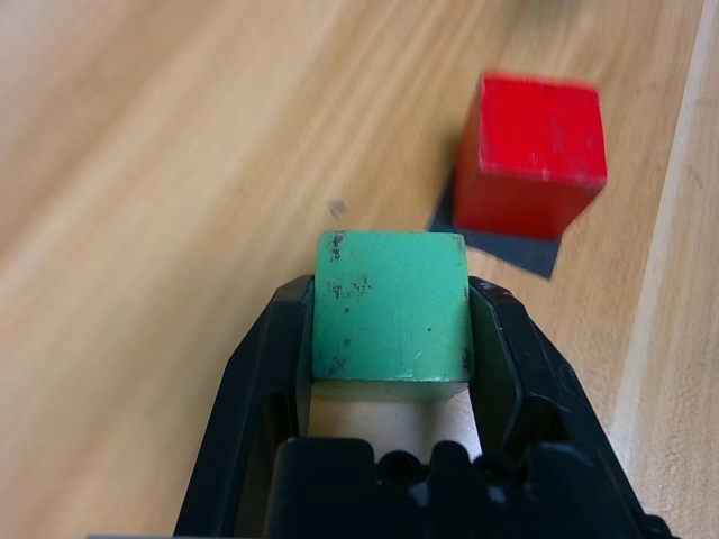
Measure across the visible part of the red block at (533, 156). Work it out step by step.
Real span: about 5.2 cm
Endpoints: (523, 234), (543, 80)
Span in the image = sqrt((543 - 523)^2 + (234 - 80)^2) = 155 px
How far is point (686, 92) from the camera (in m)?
0.19
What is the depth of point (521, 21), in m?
0.21
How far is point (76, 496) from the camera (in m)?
0.13
